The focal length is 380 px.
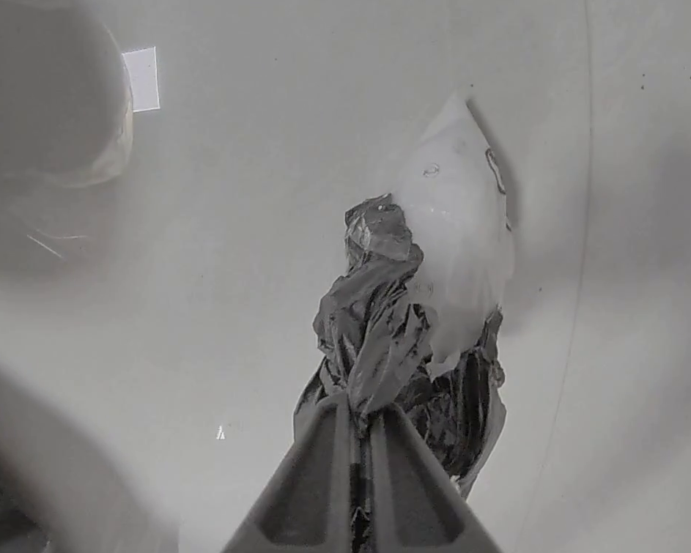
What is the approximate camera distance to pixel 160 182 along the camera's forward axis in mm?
217

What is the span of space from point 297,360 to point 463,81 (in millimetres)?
212

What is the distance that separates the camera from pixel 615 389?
0.293 metres

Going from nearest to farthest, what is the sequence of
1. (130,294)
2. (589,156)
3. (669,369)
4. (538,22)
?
(538,22), (589,156), (130,294), (669,369)

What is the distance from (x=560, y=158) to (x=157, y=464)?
402mm

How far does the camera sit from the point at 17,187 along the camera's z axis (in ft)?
0.707

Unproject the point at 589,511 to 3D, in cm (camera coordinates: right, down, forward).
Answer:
(27.4, 28.3, 36.5)

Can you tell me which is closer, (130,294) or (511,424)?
(130,294)

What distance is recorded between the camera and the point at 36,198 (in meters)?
0.219

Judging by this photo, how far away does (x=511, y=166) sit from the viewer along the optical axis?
0.216 metres

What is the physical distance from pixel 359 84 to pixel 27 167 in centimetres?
23.5

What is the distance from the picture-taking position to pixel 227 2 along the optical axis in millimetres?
176

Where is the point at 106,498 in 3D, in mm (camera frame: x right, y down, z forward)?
(-245, 240, 338)

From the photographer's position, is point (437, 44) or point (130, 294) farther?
point (130, 294)

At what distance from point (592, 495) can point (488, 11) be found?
0.478 meters

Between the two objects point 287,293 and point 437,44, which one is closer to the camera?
point 437,44

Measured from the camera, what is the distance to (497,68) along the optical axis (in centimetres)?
19.3

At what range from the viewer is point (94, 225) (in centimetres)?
22.7

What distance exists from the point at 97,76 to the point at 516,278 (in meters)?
0.304

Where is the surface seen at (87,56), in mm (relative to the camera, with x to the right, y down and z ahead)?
(-165, -130, 184)

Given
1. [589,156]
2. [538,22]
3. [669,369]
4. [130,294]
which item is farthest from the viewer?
[669,369]

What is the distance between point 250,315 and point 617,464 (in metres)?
0.402

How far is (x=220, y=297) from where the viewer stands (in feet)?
0.811
